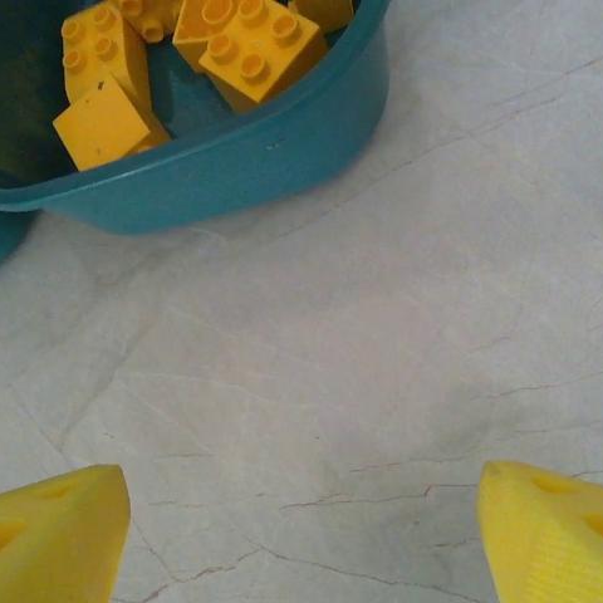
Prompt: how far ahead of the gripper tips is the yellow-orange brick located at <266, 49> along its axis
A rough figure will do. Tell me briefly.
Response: 0.11 m from the fingertips.

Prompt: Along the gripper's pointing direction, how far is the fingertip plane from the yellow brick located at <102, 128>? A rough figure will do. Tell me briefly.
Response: Roughly 0.13 m ahead of the tips.

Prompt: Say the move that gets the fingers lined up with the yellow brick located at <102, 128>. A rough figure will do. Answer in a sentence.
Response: Slide 0.07 m left and 0.05 m up.

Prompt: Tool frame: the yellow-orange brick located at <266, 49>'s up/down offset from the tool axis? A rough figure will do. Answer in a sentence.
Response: Shift 0.08 m up to line up.

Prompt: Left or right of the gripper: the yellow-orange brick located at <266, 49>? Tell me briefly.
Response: Easy: left.

